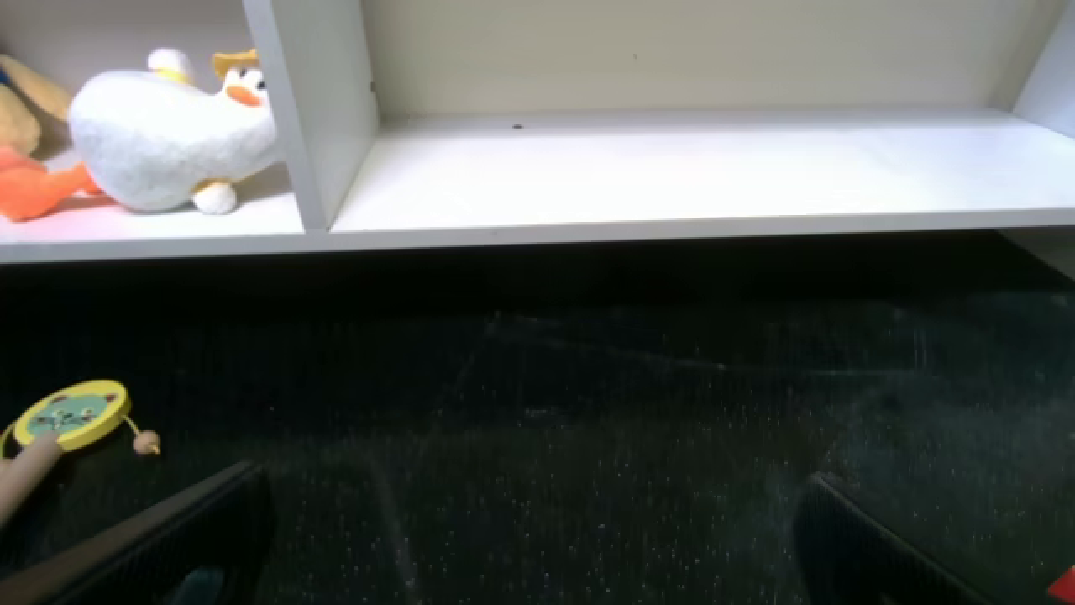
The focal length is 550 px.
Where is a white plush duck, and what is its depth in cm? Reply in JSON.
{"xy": [170, 142], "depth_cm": 28.5}
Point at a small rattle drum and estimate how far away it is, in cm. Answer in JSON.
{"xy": [59, 422], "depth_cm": 28.8}
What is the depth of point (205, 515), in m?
0.078
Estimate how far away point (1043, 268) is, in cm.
42.9
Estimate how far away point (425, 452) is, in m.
0.291
